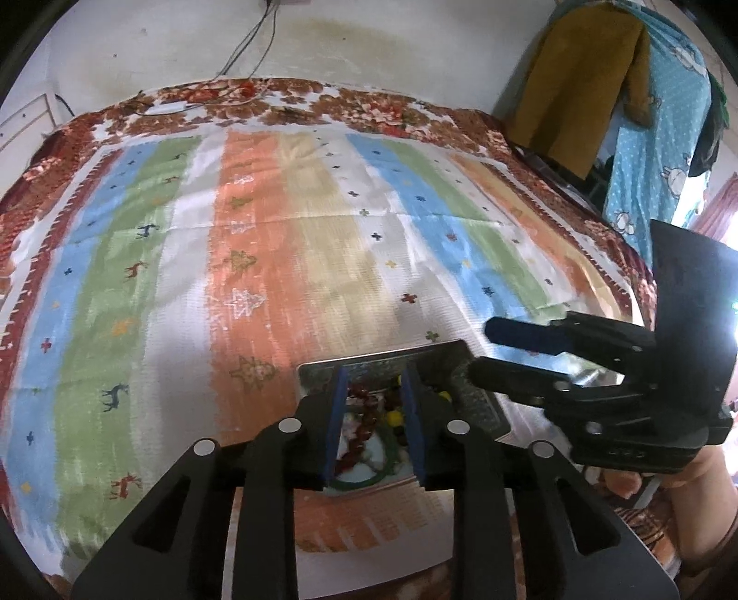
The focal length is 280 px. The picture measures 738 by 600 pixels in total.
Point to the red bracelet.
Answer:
(358,439)

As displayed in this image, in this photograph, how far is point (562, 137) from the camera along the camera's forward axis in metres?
0.814

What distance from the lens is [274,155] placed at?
502 millimetres

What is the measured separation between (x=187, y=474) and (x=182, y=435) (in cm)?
17.0

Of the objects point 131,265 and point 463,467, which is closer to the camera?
point 463,467

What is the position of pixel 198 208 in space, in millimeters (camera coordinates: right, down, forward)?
(-264, -144, 348)

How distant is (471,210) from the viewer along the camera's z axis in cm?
57.0

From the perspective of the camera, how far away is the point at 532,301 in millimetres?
420

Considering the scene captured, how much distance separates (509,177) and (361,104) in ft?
1.980

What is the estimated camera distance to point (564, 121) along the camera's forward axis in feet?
2.562

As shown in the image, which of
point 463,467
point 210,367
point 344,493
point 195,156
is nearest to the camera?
point 463,467

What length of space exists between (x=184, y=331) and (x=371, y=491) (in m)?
0.222

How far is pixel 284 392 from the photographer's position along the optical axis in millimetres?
231

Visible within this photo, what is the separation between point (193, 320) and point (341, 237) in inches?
8.86

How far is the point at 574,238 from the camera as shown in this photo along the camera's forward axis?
68.2 cm

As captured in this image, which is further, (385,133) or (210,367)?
(385,133)

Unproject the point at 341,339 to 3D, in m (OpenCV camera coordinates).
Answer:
(-0.033, 0.034, 0.284)

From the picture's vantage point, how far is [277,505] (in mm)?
48
